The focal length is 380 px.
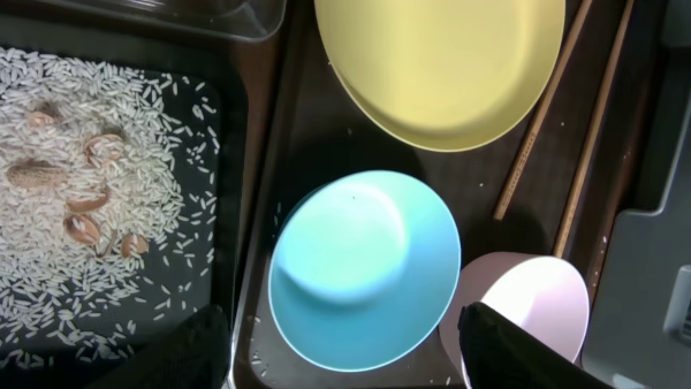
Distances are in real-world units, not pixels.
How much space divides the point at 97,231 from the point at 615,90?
0.398m

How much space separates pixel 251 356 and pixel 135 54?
7.57 inches

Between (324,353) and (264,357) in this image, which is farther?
(264,357)

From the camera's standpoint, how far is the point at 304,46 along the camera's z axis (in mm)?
222

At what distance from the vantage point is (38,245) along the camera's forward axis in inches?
7.42

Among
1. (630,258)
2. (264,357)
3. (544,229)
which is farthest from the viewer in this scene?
(630,258)

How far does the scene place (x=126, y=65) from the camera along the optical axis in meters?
0.190

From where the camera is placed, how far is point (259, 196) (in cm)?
22.8

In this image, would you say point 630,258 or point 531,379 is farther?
point 630,258

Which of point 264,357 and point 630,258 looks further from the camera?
point 630,258

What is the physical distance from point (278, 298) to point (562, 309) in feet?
0.749

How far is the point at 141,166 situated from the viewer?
199mm

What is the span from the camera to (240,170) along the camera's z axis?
0.218 m

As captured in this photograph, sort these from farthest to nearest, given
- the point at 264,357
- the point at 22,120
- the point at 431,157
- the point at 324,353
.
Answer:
the point at 431,157
the point at 264,357
the point at 324,353
the point at 22,120

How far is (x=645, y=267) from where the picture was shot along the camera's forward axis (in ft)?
1.083

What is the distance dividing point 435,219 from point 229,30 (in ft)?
0.537

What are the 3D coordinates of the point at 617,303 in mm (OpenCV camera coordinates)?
(253, 101, 348)

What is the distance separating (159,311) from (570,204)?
32.6 centimetres

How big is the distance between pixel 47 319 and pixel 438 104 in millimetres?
266

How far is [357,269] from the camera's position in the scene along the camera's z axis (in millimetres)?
260

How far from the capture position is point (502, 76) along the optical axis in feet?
0.888

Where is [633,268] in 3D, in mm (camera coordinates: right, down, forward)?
(261, 67, 338)

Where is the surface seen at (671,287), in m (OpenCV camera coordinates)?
(0.273, 0.078, 0.313)
